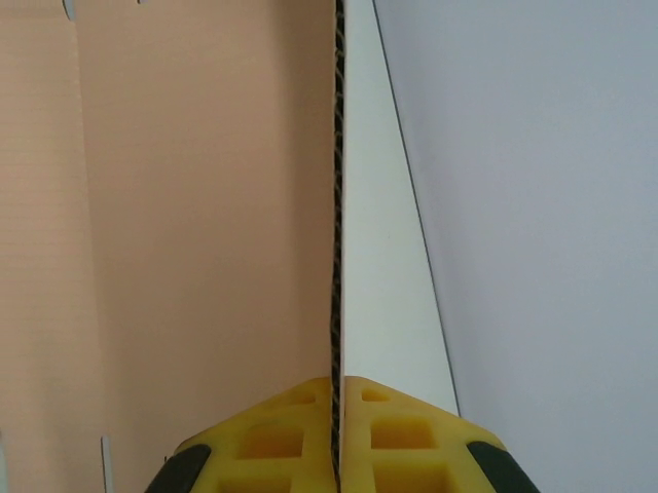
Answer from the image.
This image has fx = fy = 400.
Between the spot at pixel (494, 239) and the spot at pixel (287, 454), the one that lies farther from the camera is the spot at pixel (494, 239).
